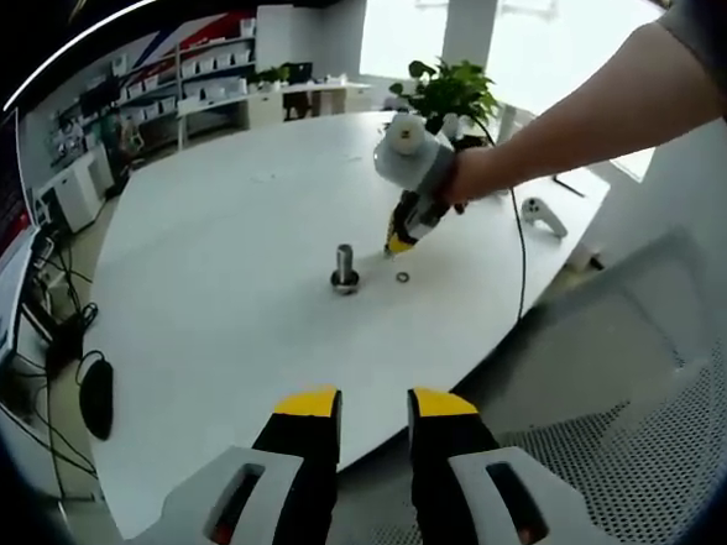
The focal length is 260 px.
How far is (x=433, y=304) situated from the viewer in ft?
1.13

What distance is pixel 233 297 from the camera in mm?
333

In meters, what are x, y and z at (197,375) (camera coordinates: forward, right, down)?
(0.249, -0.198, 0.121)

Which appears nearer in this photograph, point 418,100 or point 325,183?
point 325,183

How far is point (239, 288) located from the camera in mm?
345

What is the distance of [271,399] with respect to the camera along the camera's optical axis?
0.796 feet

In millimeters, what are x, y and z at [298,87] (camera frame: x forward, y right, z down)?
(2714, -858, -2400)

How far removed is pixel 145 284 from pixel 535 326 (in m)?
0.63

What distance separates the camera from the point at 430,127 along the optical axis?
0.787ft

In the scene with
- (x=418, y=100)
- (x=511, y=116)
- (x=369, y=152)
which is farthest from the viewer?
(x=511, y=116)

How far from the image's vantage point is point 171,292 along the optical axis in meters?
0.33

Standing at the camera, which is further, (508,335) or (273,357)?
(508,335)

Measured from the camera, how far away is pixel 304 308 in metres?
0.33

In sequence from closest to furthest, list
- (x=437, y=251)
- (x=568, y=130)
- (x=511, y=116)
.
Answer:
(x=568, y=130) → (x=437, y=251) → (x=511, y=116)

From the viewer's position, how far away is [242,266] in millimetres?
377

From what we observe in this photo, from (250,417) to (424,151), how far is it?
32.2cm

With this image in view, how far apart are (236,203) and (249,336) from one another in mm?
341

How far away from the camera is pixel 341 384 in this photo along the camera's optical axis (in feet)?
0.86

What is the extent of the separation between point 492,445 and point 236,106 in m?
5.59

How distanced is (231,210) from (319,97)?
11.985 ft

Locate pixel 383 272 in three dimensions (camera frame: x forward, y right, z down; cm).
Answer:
(38.3, 3.0, 0.0)

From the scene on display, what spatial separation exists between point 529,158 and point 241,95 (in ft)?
10.94

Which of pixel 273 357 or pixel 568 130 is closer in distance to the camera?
pixel 568 130
